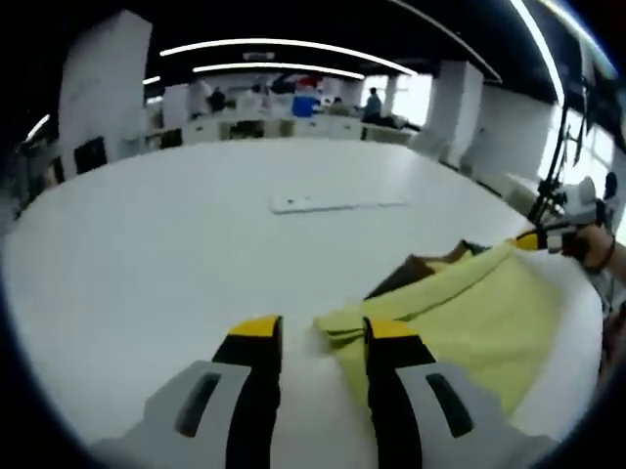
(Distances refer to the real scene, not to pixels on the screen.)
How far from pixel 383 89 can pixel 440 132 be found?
2.570m

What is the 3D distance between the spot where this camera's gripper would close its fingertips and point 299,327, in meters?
0.043

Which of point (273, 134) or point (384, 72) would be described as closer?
point (273, 134)

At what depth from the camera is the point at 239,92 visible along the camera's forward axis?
15.211 ft

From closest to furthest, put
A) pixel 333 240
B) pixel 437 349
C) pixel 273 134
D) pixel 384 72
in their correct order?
pixel 437 349 → pixel 333 240 → pixel 273 134 → pixel 384 72

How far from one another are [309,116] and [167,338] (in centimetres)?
234.4

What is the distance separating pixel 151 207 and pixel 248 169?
24.0cm

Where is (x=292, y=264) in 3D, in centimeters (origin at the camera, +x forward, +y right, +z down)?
(21.4, -2.9, 3.7)

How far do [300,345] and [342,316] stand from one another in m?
0.040

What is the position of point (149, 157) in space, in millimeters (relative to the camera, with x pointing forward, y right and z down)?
(560, -665, -276)

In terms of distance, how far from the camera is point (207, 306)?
0.510 feet

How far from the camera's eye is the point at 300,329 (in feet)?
0.497

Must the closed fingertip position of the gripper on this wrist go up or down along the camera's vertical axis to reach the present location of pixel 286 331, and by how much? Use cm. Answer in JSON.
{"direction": "down", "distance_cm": 3.0}

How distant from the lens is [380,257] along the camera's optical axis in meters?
0.236

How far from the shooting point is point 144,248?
19.7 centimetres

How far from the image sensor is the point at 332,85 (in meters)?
5.162

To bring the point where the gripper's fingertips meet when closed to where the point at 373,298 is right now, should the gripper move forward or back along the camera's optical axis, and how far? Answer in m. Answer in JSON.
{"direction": "forward", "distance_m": 0.043}

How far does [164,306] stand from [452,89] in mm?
4884

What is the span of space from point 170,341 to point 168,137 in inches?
116.10

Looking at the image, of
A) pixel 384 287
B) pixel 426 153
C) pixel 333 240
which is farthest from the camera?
pixel 426 153

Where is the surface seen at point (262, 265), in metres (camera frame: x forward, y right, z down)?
(0.208, -0.061, 0.037)

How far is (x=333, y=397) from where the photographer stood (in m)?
0.106

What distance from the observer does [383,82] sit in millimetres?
4758

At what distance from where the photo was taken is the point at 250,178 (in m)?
0.404

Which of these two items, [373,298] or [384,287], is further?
[384,287]

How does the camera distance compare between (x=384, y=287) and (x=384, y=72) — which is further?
(x=384, y=72)

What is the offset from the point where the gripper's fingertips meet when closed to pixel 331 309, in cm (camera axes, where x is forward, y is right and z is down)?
(4.7, 1.1, 1.9)
